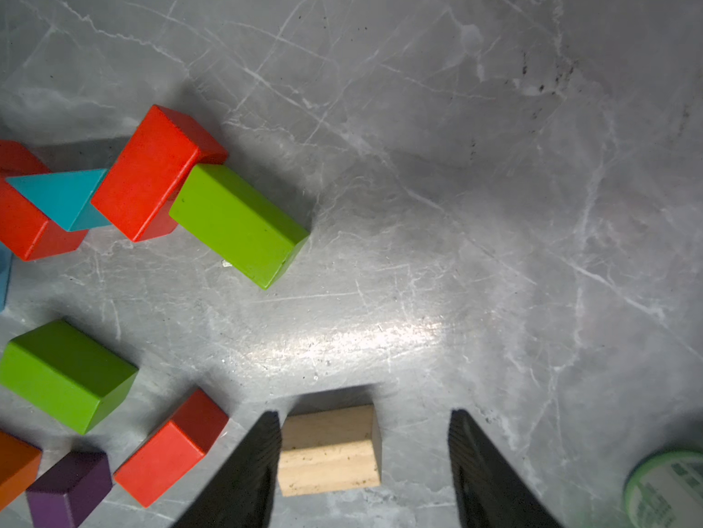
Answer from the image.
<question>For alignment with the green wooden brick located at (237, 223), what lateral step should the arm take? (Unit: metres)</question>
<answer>0.06 metres left</answer>
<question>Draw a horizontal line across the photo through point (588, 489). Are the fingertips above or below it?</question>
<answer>Above</answer>
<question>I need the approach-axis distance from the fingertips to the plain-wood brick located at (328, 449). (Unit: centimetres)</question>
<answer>Around 5 centimetres</answer>
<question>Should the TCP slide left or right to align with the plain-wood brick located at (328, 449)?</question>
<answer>Left</answer>
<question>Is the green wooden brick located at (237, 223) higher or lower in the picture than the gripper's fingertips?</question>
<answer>Higher</answer>
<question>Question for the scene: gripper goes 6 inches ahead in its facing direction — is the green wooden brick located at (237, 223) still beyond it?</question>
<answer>Nope</answer>
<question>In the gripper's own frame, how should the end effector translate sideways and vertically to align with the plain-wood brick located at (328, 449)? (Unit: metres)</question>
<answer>0.01 metres left, 0.08 metres down</answer>
